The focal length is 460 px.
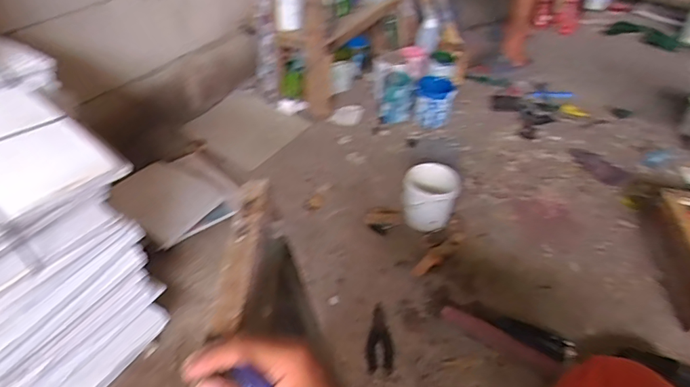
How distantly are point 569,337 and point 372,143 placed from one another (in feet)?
2.292

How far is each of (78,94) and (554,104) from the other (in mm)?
1367

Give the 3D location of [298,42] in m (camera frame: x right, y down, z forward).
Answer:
(-0.131, -0.427, 1.296)

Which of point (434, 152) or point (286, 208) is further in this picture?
point (434, 152)

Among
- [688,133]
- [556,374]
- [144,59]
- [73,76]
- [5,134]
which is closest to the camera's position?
[5,134]

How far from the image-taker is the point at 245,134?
1293 mm

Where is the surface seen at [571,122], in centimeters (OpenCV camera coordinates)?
(70.2, -22.1, 142.3)

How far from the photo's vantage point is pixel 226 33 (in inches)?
52.09

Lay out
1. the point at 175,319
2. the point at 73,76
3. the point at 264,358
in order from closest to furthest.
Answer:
the point at 264,358
the point at 175,319
the point at 73,76

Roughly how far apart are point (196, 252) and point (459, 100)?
0.913m

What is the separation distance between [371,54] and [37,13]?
3.029 ft

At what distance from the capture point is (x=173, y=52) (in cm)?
124.6

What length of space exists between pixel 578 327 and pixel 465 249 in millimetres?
266

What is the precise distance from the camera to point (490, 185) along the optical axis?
1211mm

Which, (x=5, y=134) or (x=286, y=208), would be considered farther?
(x=286, y=208)

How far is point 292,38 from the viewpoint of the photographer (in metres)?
1.248

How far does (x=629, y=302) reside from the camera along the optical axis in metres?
0.947

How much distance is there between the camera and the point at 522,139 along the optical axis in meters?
1.351

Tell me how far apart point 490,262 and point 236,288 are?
0.717 m

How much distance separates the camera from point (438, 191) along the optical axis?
108.8cm

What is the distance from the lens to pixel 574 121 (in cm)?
142.3

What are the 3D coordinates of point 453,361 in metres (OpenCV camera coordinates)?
(0.200, 0.310, 0.847)

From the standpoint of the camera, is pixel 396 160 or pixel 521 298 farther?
pixel 396 160
